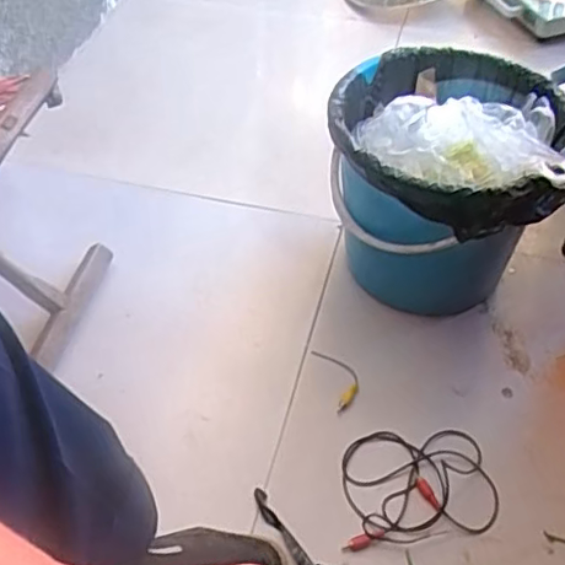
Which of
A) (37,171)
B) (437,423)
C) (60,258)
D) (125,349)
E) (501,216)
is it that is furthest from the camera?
(37,171)

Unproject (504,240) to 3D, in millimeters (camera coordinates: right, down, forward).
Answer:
(258, -49, 816)

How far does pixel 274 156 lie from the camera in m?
1.12

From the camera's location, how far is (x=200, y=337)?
893 mm

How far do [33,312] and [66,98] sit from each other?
1.436 ft

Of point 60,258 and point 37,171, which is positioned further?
point 37,171

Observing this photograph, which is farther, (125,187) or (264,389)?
(125,187)

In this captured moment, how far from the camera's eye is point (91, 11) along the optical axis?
1.31 metres

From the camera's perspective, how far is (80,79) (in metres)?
1.18

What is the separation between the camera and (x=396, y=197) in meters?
0.73

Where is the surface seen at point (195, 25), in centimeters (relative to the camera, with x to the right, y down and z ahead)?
(-16.5, -49.0, 133.2)

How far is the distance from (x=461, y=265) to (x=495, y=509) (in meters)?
0.28

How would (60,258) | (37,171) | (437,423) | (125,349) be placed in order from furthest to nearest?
(37,171) > (60,258) > (125,349) > (437,423)

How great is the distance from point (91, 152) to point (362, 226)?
0.52 m

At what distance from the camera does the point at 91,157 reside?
1.12 m

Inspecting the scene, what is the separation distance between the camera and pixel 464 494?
2.458 feet

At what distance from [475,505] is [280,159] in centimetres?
61.2

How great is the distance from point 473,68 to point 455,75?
2.3 cm

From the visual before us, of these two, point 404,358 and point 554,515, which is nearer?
point 554,515

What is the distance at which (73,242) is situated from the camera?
0.99 metres

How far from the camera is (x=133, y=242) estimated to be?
3.276 ft

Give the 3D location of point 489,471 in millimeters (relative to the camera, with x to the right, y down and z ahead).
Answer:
(224, 204, 765)

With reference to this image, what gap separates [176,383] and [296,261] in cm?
23.9
